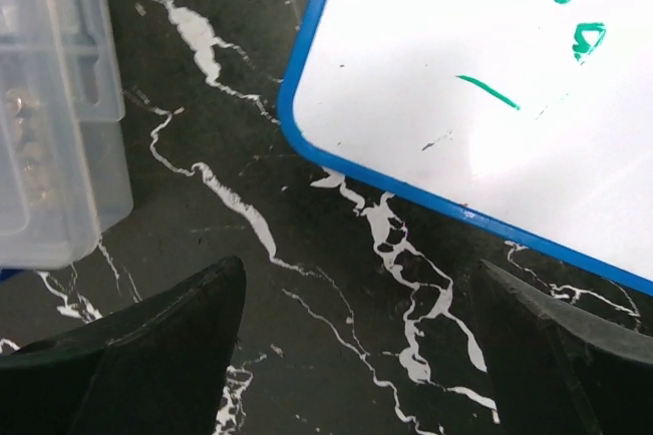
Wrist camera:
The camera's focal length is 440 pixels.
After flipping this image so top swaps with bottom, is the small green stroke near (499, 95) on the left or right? right
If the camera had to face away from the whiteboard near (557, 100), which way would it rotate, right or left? left
